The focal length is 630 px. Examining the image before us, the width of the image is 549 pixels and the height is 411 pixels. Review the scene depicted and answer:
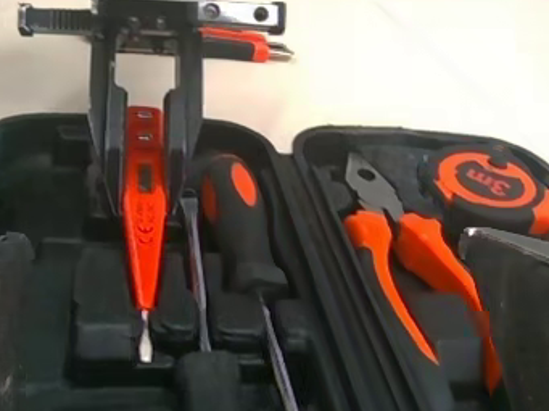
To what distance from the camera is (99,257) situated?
23.4 centimetres

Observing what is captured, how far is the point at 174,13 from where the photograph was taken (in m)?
0.243

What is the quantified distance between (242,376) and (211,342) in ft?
0.051

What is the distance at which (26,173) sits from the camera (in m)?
0.283

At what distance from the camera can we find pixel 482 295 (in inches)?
3.94

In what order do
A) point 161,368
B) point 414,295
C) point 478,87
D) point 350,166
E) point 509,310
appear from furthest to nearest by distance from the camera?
point 478,87 → point 350,166 → point 414,295 → point 161,368 → point 509,310

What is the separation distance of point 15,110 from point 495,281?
0.313 meters

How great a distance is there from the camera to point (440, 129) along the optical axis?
420mm

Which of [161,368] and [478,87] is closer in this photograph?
[161,368]

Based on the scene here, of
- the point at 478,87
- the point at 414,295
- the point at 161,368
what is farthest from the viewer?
the point at 478,87

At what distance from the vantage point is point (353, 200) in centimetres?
30.0

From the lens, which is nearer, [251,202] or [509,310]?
[509,310]

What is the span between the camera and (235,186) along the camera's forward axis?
27.6cm

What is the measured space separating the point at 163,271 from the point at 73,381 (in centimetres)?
5.3

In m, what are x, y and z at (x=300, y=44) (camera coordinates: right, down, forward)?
(0.019, -0.127, 0.496)

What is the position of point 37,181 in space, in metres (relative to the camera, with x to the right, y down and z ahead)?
(-0.109, -0.011, 0.281)

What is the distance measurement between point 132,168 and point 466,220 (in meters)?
0.152

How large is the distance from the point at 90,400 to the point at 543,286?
157 millimetres

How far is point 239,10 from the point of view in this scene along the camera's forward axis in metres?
0.284

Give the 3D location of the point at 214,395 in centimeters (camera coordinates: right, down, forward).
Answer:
(-1.9, 5.9, 19.6)

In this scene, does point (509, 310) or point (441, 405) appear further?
point (441, 405)

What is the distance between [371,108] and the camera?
0.426 metres

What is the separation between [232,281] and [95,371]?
0.061 m
